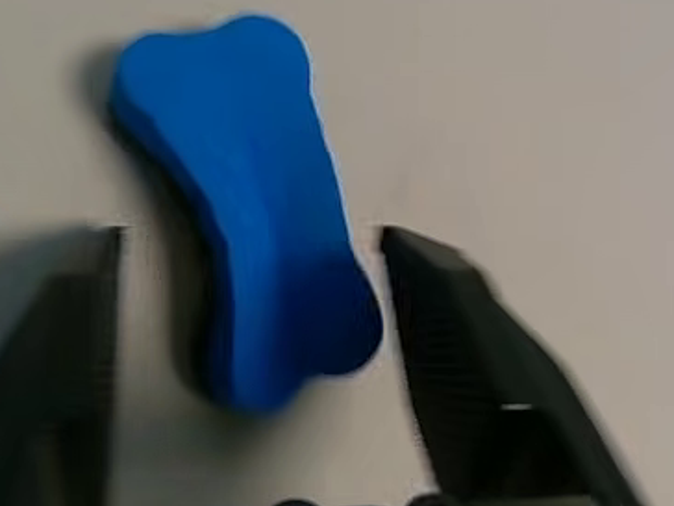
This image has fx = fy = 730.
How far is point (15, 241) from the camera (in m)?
0.14
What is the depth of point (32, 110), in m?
0.15
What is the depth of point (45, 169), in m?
0.15
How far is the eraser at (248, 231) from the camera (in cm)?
14.9
